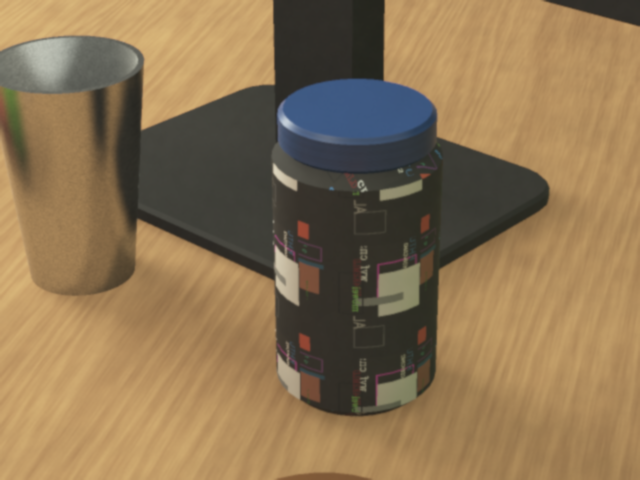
* **the spot at x=300, y=77 vs the jar @ x=356, y=245 farther:** The spot at x=300, y=77.
* **distance camera to the cup @ x=74, y=157:** 69.6 cm.
* **camera distance difference the spot at x=162, y=139 vs the spot at x=403, y=327:** 24.5 cm.
* **the cup @ x=74, y=157 → the jar @ x=356, y=245 length:** 16.0 cm.
* **closer to camera (the spot at x=518, y=458 vs the spot at x=484, y=167):** The spot at x=518, y=458.
* **distance from camera to the spot at x=51, y=86:** 74.5 cm.
